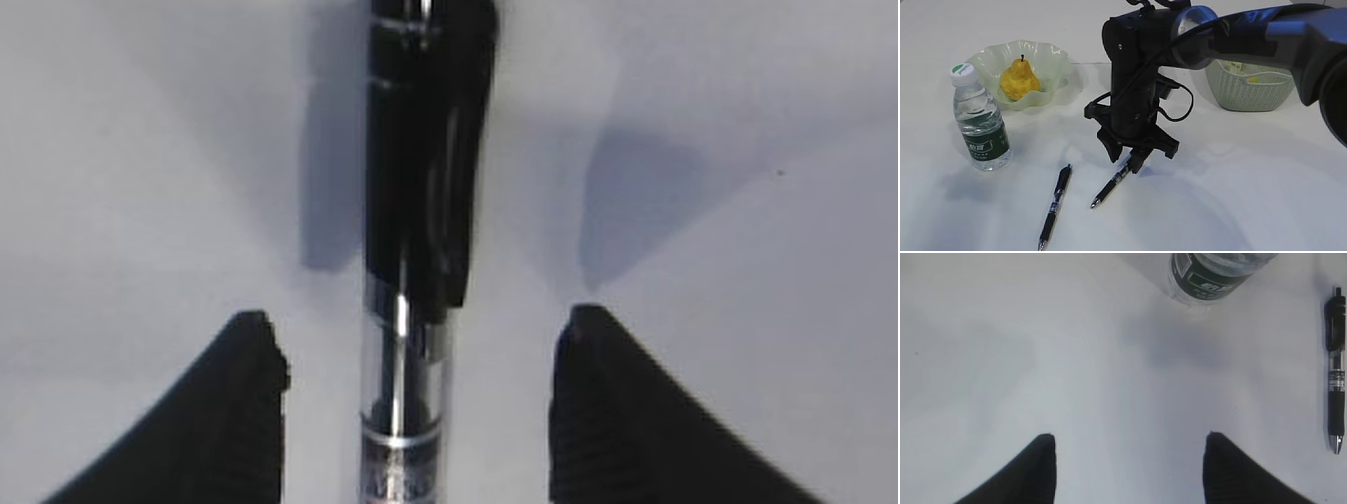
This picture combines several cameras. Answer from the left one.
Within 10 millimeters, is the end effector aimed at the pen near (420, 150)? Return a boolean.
false

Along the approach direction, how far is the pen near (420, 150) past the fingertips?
1.0 centimeters

